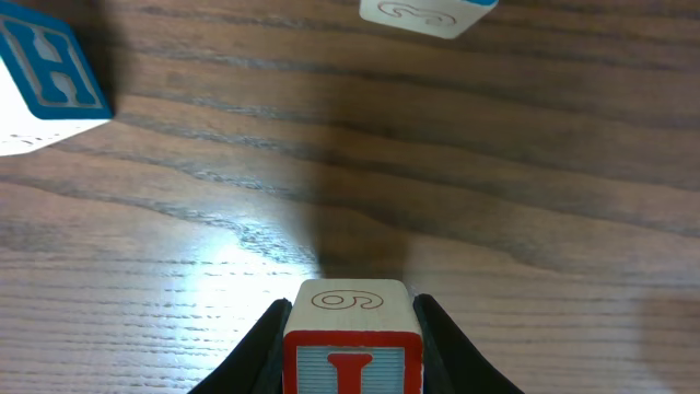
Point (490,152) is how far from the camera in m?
I'd say 0.113 m.
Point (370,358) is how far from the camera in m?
I'd say 0.074 m.
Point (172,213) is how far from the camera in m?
I'd say 0.116 m.
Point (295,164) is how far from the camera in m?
I'd say 0.113 m.
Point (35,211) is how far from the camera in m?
I'd say 0.115 m.
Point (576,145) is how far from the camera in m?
I'd say 0.113 m.
